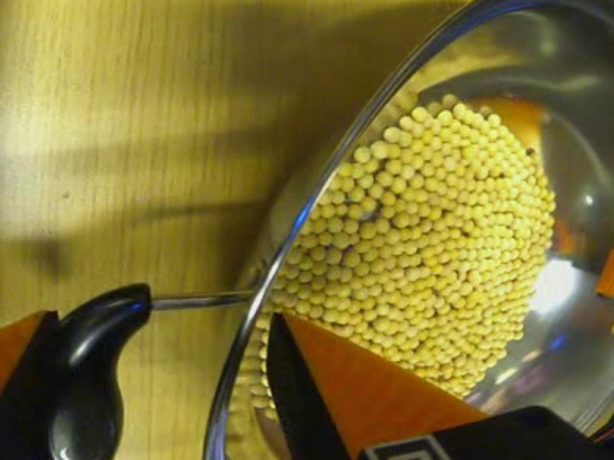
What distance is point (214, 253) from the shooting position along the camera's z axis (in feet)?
0.587

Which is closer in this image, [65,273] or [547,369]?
[65,273]

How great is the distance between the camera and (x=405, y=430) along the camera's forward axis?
0.298 feet

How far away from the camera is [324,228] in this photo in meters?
0.202

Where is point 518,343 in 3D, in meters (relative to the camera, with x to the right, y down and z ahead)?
(0.133, 0.084, 0.287)

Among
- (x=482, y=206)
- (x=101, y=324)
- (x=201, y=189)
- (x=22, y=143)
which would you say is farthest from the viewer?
(x=482, y=206)

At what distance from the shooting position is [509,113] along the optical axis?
0.223 meters

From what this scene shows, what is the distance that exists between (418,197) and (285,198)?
68 millimetres

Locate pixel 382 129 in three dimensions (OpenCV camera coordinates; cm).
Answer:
(3.2, -4.5, 20.2)

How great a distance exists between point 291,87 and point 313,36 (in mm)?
24

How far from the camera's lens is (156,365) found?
0.591 ft

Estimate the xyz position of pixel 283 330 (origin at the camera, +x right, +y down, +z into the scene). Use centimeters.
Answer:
(-0.5, 3.2, 14.1)

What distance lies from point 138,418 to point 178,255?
8.2 centimetres

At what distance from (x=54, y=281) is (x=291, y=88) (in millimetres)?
115

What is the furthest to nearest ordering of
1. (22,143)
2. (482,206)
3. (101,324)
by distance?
(482,206)
(22,143)
(101,324)

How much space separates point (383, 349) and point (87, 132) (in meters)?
0.172

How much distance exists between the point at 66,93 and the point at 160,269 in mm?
76

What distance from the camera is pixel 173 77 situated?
6.18 inches

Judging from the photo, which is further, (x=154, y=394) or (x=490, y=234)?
(x=490, y=234)

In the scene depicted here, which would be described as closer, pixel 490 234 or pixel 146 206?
pixel 146 206

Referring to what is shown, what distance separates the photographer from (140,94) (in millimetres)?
153

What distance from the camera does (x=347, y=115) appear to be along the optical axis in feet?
0.627

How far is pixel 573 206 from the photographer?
0.268 metres
